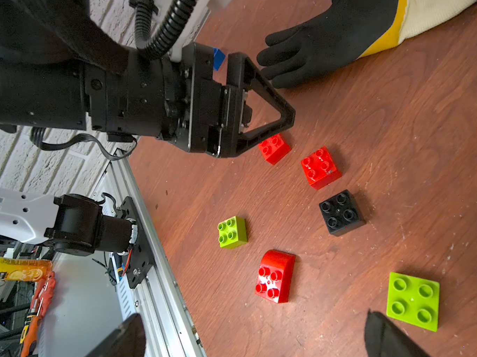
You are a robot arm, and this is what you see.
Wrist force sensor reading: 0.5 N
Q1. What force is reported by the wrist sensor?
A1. 0.5 N

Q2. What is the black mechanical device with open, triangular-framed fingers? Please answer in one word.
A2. Gripper

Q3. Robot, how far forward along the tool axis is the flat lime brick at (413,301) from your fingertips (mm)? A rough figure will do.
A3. 60

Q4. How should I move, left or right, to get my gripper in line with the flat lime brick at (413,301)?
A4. right

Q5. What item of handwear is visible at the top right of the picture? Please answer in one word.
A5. Glove

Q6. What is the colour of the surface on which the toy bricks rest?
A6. Reddish brown

